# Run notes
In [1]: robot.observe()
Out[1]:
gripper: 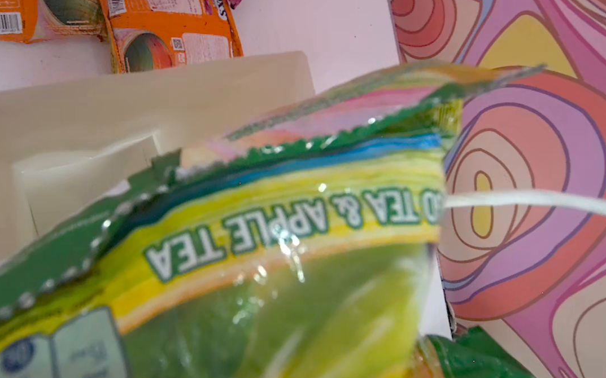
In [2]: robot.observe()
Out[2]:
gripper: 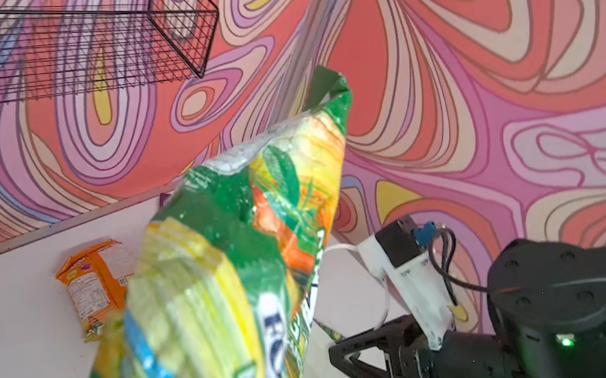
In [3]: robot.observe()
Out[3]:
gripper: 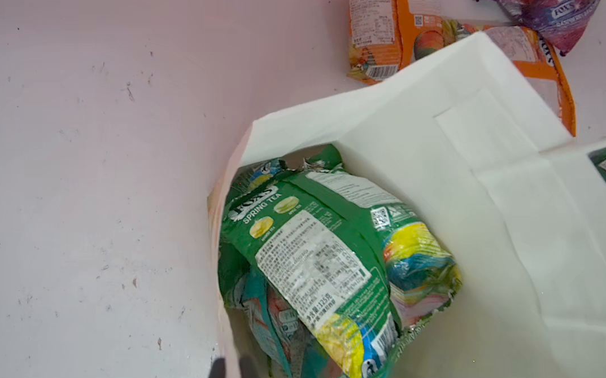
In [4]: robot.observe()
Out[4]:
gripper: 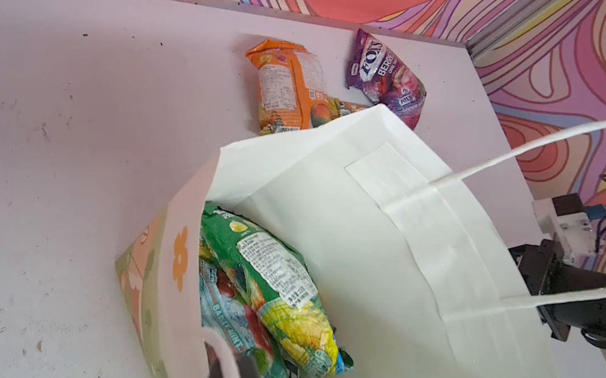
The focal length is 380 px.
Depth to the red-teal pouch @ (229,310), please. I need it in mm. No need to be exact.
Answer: 275 millimeters
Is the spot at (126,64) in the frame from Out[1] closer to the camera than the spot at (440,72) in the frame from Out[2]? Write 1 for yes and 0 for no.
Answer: 1
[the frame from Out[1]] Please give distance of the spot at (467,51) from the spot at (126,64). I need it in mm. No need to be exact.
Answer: 484 millimeters
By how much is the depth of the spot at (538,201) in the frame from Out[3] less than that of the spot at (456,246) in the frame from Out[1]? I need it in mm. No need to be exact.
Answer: 477 millimeters
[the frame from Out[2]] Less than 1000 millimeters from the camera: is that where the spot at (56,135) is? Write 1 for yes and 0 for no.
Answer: 1
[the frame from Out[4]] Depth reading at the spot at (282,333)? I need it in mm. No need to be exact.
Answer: 282 millimeters
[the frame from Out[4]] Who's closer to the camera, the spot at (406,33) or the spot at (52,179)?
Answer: The spot at (52,179)
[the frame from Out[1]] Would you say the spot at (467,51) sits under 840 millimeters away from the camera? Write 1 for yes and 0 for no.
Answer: 1
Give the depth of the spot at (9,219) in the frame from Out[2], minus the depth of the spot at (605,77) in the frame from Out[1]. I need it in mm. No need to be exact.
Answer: 88 millimeters
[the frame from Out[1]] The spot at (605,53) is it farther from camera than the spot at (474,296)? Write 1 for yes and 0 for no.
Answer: 0
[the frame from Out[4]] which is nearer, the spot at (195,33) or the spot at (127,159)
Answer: The spot at (127,159)
